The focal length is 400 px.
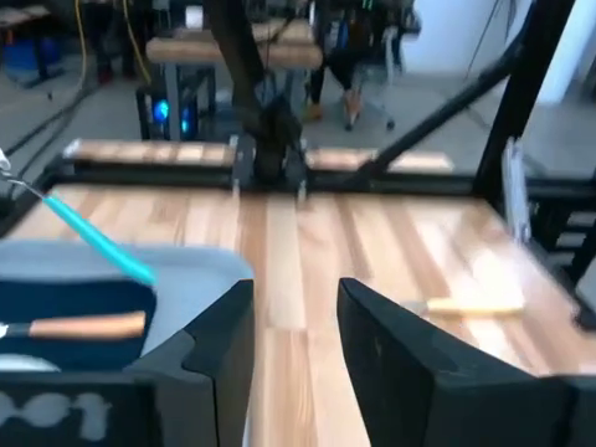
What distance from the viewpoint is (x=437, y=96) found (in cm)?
407.5

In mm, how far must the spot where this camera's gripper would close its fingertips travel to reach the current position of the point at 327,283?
390

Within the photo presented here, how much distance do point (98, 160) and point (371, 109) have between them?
322.2 centimetres

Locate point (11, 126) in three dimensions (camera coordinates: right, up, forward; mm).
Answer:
(-2234, 764, 2944)

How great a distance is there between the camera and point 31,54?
3800mm

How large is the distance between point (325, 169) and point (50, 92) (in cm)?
399.1

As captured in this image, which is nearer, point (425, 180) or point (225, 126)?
point (425, 180)

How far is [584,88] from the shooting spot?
4149 mm

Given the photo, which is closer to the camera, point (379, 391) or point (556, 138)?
point (379, 391)

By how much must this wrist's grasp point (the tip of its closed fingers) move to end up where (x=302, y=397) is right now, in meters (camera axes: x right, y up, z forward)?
(0.003, -0.136, 0.250)

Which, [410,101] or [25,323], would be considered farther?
[410,101]

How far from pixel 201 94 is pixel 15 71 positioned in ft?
8.116

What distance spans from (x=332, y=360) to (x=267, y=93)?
0.371 m

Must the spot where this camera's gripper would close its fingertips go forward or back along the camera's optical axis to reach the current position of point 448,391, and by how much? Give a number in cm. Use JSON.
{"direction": "back", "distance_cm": 5.3}

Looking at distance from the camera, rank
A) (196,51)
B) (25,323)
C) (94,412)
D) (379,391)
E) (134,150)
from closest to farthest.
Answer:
(94,412) → (379,391) → (25,323) → (134,150) → (196,51)

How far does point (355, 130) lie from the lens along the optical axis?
3.129 m

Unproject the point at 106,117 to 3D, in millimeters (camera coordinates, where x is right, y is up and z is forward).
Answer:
(-1539, 853, 3102)

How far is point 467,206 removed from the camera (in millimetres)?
684

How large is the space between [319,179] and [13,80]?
457.4 centimetres

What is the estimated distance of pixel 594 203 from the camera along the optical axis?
0.710 meters

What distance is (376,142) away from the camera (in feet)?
9.751

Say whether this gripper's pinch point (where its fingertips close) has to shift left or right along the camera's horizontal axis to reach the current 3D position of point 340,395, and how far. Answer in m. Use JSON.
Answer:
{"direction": "right", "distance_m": 0.038}

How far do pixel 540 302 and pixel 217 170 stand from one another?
1.664 ft

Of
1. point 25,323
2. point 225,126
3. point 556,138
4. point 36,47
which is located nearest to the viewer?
point 25,323

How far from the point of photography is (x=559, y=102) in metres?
4.184

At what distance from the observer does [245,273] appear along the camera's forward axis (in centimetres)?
46.3

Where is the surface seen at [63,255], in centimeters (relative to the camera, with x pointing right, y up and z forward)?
(-29.1, -3.9, 47.4)
